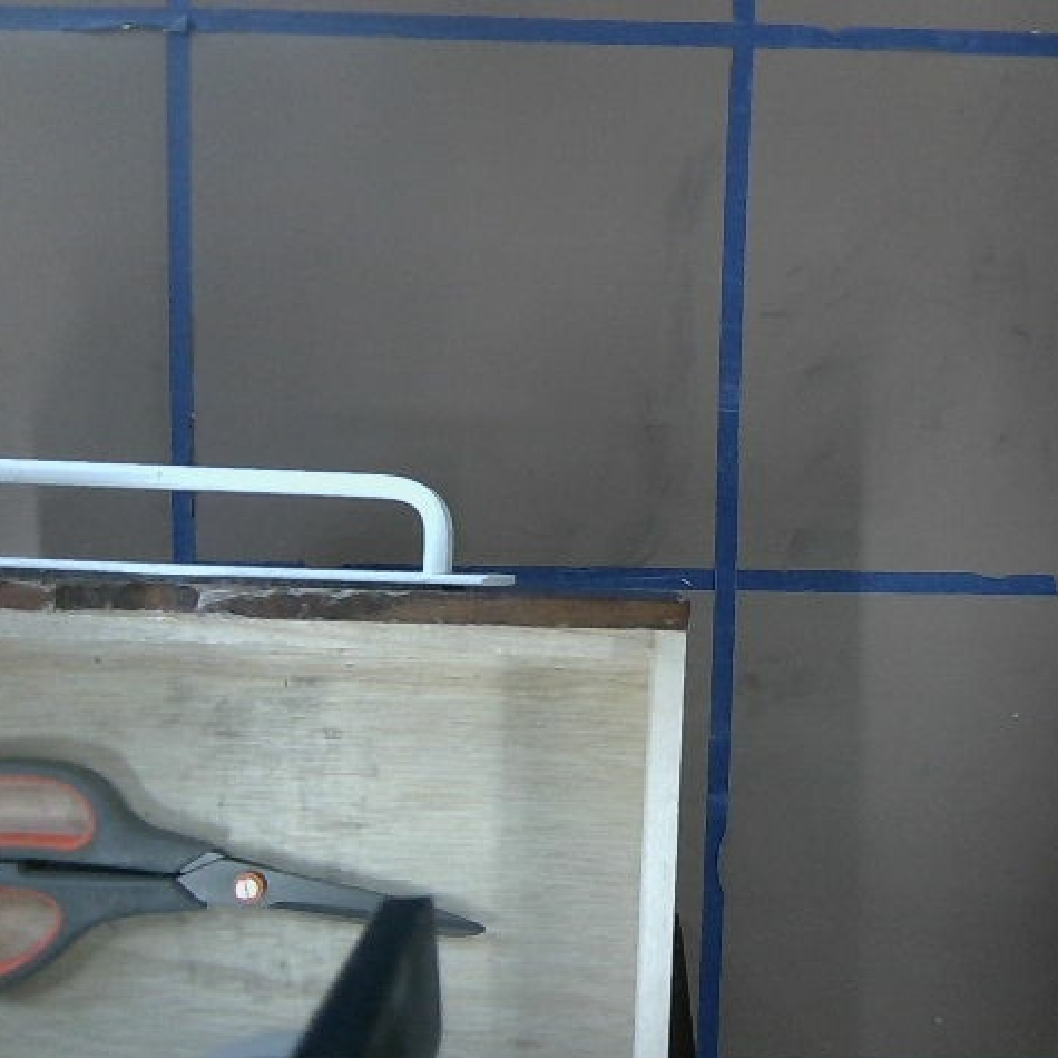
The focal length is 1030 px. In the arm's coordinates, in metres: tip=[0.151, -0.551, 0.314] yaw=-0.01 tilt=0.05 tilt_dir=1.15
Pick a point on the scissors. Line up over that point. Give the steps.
Scissors: at (70, 863)
Going straight down, the gripper lands at: (681, 626)
Error right in the picture ≈ -0.215 m
Error up in the picture ≈ -0.061 m
Picture right, in the arm's axes = (cos(yaw), sin(yaw)) = (cos(-0.01), sin(-0.01)) = (1.000, -0.010)
Picture up, in the arm's axes = (-sin(yaw), cos(yaw)) = (0.010, 1.000)
Move = error right × picture right + error up × picture up = -0.215 × (1.000, -0.010) + (-0.061) × (0.010, 1.000) = (-0.216, -0.059) m
New position = tip + move = (0.151, -0.551) + (-0.216, -0.059) = (-0.065, -0.610) m
Distance to move = √((-0.216)² + (-0.059)²) = 0.224 m
Lined up already (within 0.02 m)? 0.224 ≥ 0.02, so no
